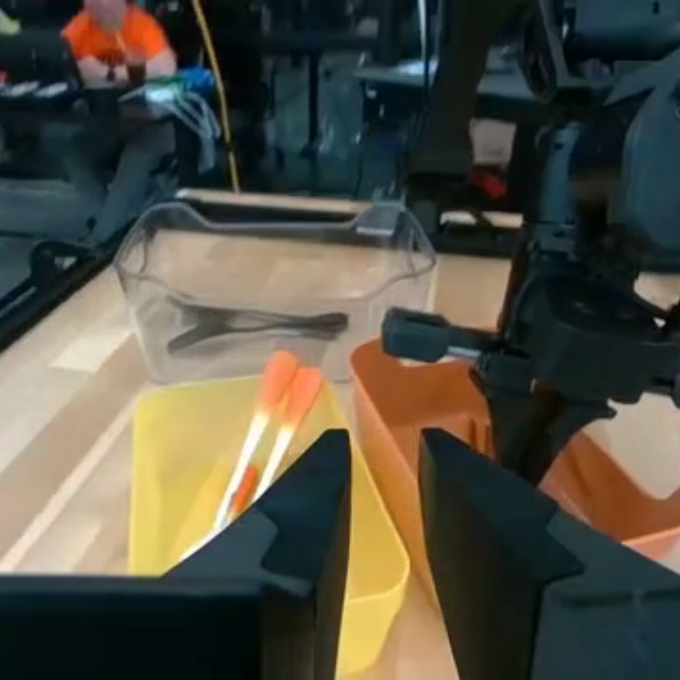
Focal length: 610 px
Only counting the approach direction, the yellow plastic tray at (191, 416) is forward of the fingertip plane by 27 centimetres.
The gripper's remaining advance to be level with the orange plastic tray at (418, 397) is 33 centimetres.
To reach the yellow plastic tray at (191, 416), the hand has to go left.
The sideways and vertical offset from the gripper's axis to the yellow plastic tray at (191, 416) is 10 centimetres to the left and 13 centimetres down.
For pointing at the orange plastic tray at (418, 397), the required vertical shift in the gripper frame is down.
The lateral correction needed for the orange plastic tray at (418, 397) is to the right.
